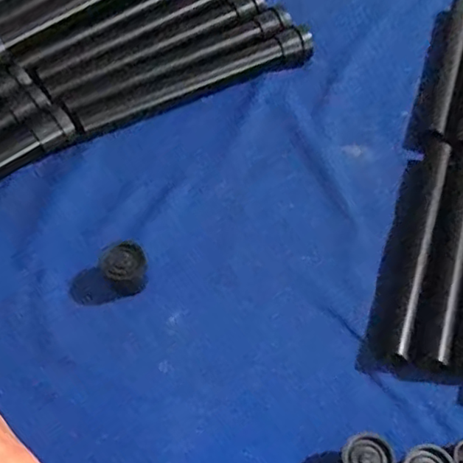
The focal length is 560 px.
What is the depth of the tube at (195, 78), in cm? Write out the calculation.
Endpoints: (82, 127), (311, 37)
Physical size ≈ 23.9 cm
Size in the image = √((311 − 82)² + (127 − 37)²) = 246 px
Depth = focal length × physical size ÷ size in the image = 560 × 23.9 ÷ 246 = 54.4 cm
